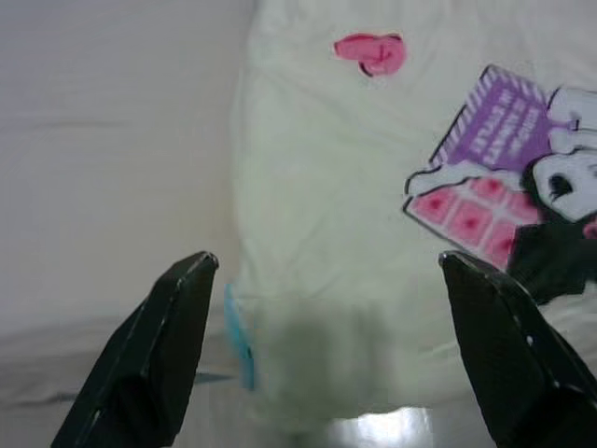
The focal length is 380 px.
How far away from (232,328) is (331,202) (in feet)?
0.430

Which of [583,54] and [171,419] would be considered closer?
[171,419]

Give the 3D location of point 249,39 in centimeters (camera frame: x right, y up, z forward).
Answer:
(-6.1, 21.1, 43.5)

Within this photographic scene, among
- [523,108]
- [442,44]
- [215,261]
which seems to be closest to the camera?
[215,261]

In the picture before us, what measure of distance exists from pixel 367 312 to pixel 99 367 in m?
0.246

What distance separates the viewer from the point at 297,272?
30.1 cm

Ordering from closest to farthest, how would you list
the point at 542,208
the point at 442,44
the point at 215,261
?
the point at 215,261 < the point at 542,208 < the point at 442,44

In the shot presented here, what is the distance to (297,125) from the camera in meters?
0.351

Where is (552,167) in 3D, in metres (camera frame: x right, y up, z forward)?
(0.206, 0.045, 0.311)

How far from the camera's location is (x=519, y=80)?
0.353 m

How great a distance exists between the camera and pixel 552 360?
67mm

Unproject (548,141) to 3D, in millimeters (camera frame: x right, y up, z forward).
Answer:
(209, 69, 321)

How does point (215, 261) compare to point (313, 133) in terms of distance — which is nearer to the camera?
point (215, 261)

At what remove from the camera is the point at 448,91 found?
0.354m

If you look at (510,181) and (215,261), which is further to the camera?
(510,181)

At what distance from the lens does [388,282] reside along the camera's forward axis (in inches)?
11.60

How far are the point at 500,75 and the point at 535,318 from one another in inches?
13.93

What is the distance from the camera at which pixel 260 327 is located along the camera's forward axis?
0.298m

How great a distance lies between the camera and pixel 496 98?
0.345m

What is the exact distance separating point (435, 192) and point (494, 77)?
14.3 centimetres

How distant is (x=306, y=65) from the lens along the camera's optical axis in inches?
15.17

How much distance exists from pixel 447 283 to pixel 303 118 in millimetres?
273

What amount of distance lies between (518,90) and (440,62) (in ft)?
0.251
